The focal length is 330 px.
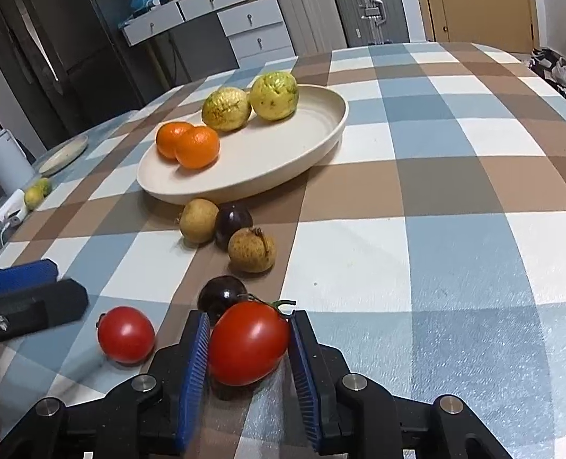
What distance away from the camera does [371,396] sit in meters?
0.070

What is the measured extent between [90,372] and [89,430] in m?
0.125

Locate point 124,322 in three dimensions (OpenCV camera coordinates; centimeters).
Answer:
(-7.9, 4.7, 14.4)

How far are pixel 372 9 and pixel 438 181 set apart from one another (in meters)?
1.771

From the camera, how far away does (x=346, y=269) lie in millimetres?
171

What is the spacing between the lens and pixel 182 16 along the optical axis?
162.5 cm

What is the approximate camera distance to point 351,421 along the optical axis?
0.218 ft

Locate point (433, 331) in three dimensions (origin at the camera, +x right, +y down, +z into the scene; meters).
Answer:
(0.069, 0.045, 0.130)

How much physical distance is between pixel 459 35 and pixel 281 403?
2773 millimetres

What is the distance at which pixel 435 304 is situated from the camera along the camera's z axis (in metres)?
0.140

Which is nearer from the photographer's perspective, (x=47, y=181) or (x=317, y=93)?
(x=317, y=93)

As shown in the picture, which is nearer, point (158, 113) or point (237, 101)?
point (237, 101)

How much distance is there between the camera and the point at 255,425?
11.8 centimetres

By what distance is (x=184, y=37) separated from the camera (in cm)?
203.1

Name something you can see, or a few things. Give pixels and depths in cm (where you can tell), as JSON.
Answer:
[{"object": "dark plum", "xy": [221, 294], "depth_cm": 15.3}, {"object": "round tomato", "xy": [125, 334], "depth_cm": 14.2}, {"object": "cream plate", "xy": [284, 156]}, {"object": "larger tomato", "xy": [247, 344], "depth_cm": 10.9}]

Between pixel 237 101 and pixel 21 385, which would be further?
pixel 237 101

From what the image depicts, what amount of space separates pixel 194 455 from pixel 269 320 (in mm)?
71

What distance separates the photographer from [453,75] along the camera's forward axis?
0.343 meters
